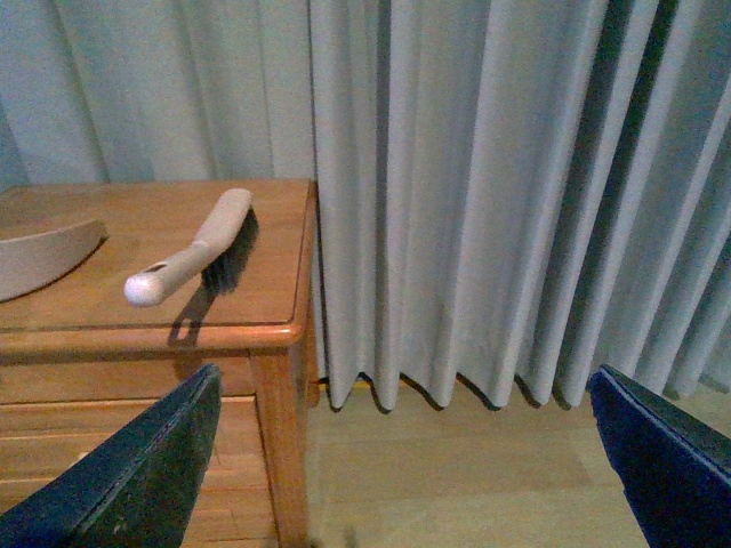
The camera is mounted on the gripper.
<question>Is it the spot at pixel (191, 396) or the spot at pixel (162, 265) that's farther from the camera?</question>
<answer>Of the spot at pixel (191, 396) and the spot at pixel (162, 265), the one with the larger depth is the spot at pixel (162, 265).</answer>
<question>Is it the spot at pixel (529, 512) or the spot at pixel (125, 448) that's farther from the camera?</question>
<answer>Of the spot at pixel (529, 512) and the spot at pixel (125, 448), the one with the larger depth is the spot at pixel (529, 512).</answer>
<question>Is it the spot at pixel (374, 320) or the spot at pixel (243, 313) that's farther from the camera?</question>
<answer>Of the spot at pixel (374, 320) and the spot at pixel (243, 313), the one with the larger depth is the spot at pixel (374, 320).</answer>
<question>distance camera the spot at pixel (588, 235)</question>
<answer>Along the camera's viewing axis, the spot at pixel (588, 235) is 784 millimeters out.</answer>
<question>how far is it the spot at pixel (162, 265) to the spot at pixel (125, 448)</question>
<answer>Measured point to point, the spot at pixel (162, 265) and the spot at pixel (125, 448) are 272 millimeters apart.</answer>
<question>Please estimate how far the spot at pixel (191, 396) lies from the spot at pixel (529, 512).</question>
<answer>The direct distance between the spot at pixel (191, 396) and the spot at pixel (529, 512) works out to 847 millimeters.</answer>
